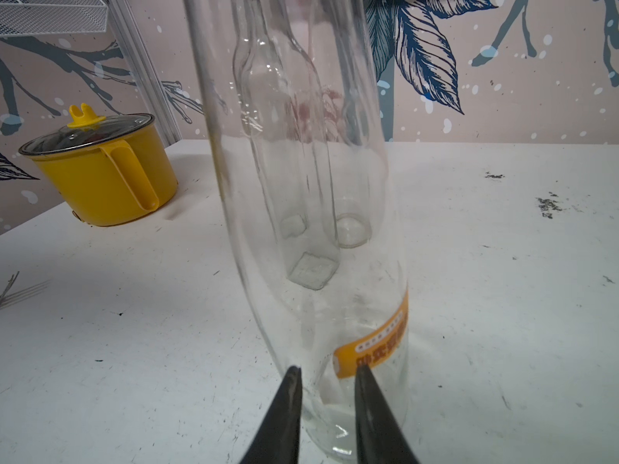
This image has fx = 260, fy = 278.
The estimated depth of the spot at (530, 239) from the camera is 0.287 meters.
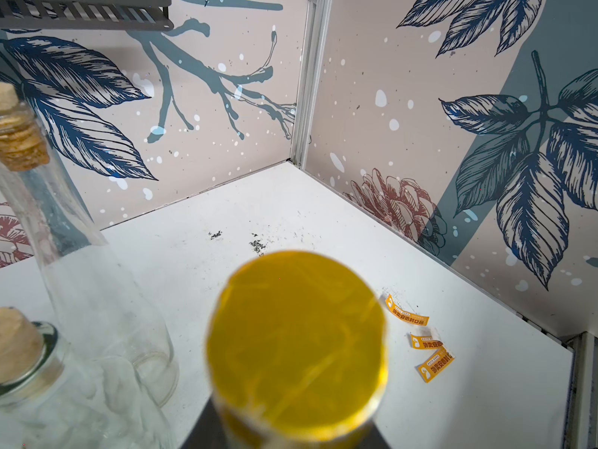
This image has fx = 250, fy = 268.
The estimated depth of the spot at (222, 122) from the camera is 0.593 meters.
